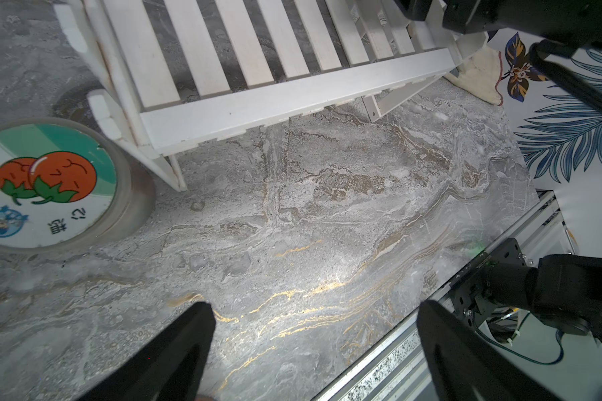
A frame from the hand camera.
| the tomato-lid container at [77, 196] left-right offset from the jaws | left by 15.8cm |
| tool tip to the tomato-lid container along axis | 6.7cm |
